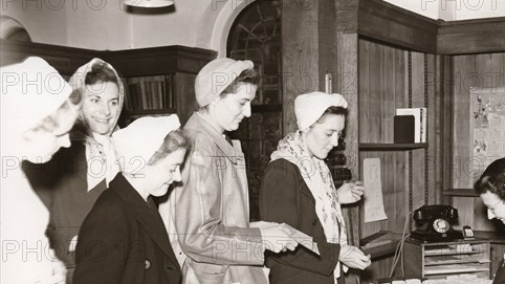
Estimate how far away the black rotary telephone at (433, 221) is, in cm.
450.4
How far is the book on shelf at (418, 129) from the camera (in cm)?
487.1
